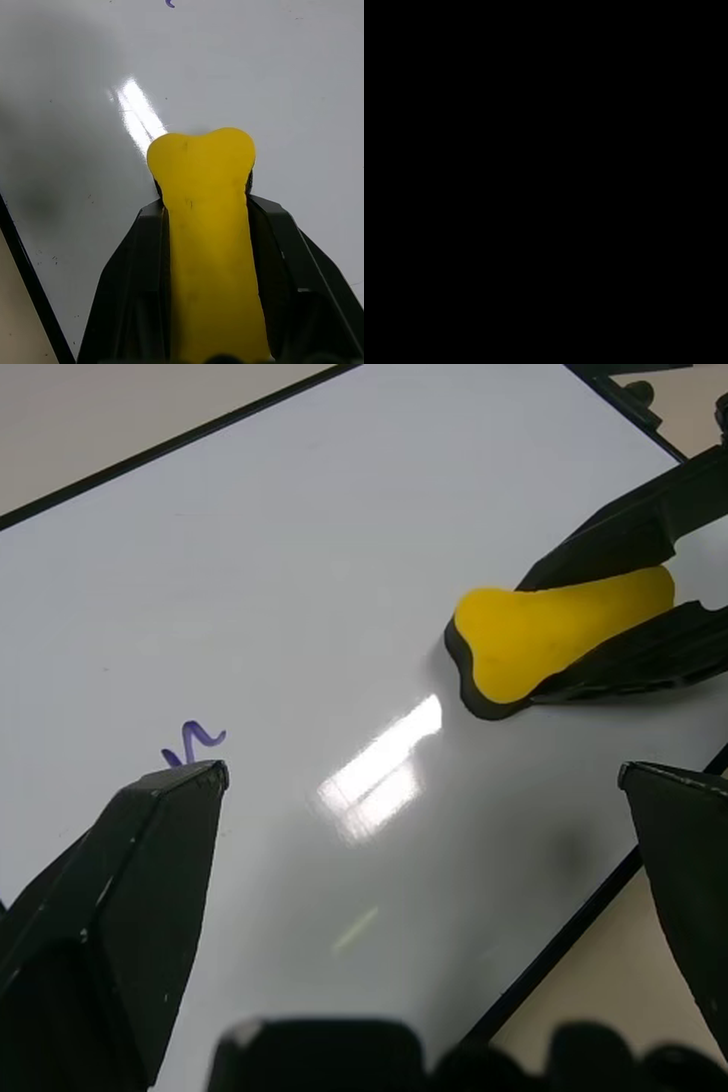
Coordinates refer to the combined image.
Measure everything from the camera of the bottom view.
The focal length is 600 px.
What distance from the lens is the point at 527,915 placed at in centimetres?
14.9

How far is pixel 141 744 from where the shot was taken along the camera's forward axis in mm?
157

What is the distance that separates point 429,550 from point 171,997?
6.19 inches

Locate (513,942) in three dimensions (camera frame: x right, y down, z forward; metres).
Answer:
(0.037, 0.053, 0.145)

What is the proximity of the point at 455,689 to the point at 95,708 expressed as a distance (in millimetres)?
100

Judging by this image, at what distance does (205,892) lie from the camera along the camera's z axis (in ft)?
0.304

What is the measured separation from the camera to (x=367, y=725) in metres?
0.168

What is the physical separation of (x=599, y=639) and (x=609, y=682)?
18mm

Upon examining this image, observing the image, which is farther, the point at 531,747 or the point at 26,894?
the point at 531,747

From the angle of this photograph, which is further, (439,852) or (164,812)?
(439,852)

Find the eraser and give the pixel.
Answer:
[560,637]

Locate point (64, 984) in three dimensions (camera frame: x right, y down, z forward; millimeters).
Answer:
(-31, 26, 61)

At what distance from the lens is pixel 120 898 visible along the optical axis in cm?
6.4

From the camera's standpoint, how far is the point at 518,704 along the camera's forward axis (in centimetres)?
17.1

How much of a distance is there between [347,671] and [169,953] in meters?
0.110

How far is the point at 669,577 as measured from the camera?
0.573 feet

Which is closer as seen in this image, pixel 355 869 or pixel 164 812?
pixel 164 812

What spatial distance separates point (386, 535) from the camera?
0.642ft
